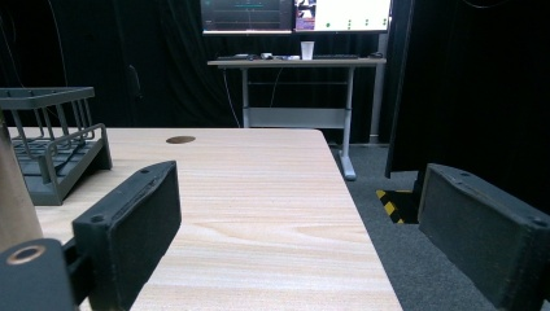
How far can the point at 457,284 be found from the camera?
3.179 ft

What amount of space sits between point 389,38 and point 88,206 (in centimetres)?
237.1

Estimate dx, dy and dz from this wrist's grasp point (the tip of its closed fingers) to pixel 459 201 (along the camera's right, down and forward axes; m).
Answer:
(0.043, 0.007, -0.033)

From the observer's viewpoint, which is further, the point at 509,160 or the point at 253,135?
the point at 509,160

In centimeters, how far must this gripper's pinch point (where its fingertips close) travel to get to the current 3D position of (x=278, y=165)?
26.3

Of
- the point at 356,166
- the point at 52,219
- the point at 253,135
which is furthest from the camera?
the point at 356,166

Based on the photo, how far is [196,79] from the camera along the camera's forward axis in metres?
2.286

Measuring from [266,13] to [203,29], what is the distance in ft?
1.462

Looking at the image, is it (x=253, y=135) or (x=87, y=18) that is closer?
(x=253, y=135)

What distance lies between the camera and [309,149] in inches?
17.21

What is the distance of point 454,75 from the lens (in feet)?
3.913

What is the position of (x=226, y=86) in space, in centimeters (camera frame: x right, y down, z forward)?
(-39.0, -55.7, 227.9)

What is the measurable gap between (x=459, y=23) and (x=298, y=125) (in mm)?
1166

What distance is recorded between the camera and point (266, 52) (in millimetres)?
2107

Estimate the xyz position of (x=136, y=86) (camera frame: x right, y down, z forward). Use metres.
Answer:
(-0.827, -0.414, 1.685)

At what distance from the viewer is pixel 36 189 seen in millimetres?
273

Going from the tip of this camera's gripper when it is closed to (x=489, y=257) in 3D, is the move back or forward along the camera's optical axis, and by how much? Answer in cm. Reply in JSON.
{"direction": "back", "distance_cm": 4.2}

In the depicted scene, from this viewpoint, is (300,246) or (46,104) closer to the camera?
(300,246)

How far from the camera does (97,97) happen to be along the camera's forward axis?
1654mm

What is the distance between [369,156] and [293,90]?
0.787 meters

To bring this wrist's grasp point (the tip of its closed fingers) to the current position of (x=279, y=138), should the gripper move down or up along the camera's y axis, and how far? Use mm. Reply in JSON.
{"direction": "up", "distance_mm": 37}

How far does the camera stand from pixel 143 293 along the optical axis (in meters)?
0.172

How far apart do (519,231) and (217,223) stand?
0.215m

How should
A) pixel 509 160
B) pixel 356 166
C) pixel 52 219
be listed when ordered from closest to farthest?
pixel 52 219, pixel 509 160, pixel 356 166

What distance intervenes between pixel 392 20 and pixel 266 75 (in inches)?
40.75

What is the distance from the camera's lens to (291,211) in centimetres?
26.3

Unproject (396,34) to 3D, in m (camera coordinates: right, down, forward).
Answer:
(0.921, -0.915, 2.120)
